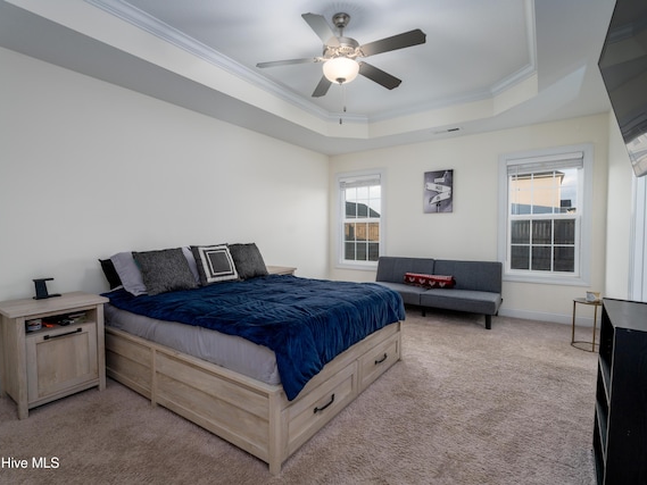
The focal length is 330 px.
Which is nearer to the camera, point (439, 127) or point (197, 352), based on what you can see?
point (197, 352)

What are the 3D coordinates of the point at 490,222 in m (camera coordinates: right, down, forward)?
(2.34, -0.29, 4.64)

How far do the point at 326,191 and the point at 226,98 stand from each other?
2.88 m

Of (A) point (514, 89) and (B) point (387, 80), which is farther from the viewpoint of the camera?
(A) point (514, 89)

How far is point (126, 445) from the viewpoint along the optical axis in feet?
6.08

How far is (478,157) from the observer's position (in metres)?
4.71

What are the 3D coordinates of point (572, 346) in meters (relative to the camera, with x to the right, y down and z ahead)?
(2.55, 1.07, 3.41)

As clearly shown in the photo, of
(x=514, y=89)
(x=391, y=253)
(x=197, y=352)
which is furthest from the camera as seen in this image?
(x=391, y=253)

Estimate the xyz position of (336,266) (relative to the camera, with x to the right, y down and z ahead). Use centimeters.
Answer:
(23, 44, 604)

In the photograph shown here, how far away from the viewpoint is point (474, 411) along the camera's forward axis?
2.22 meters

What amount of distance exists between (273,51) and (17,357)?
10.3 ft

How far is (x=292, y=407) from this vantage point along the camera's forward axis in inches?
69.9

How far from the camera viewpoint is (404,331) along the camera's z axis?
12.9 ft

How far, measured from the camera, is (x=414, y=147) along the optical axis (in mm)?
5206

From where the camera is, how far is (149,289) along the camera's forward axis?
2.75 meters

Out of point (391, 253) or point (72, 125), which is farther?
point (391, 253)

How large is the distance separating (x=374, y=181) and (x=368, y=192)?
0.23m

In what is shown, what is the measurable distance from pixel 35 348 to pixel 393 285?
397 centimetres

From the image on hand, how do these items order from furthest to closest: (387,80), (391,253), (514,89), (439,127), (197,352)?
(391,253), (439,127), (514,89), (387,80), (197,352)

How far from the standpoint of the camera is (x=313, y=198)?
5.70m

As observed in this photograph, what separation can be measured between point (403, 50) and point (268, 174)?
7.95 ft

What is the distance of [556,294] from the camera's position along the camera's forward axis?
425cm

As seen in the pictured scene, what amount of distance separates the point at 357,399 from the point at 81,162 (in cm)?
305
